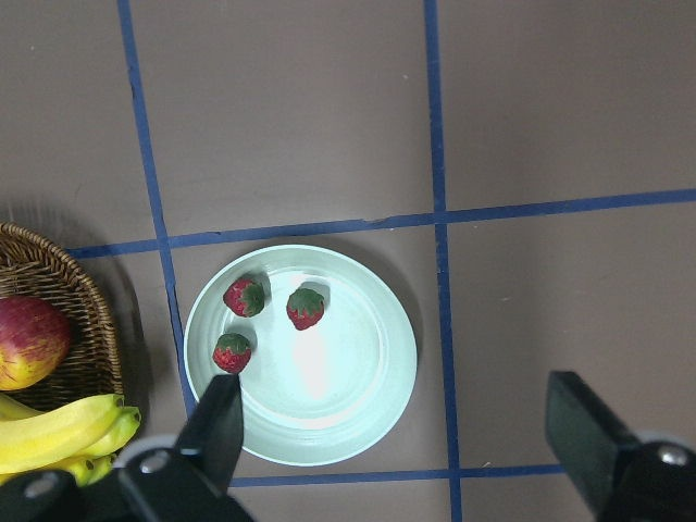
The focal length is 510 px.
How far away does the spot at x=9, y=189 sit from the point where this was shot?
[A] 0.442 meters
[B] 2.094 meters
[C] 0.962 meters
[A] 0.442 meters
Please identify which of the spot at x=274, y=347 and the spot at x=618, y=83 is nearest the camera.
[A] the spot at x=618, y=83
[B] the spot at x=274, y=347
[A] the spot at x=618, y=83
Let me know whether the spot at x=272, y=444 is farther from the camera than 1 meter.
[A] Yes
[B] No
[B] No
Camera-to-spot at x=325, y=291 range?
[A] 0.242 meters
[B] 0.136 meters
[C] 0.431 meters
[C] 0.431 meters
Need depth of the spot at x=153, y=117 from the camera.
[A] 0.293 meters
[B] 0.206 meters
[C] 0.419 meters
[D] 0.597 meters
[C] 0.419 meters
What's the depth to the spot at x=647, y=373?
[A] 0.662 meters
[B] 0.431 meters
[B] 0.431 meters
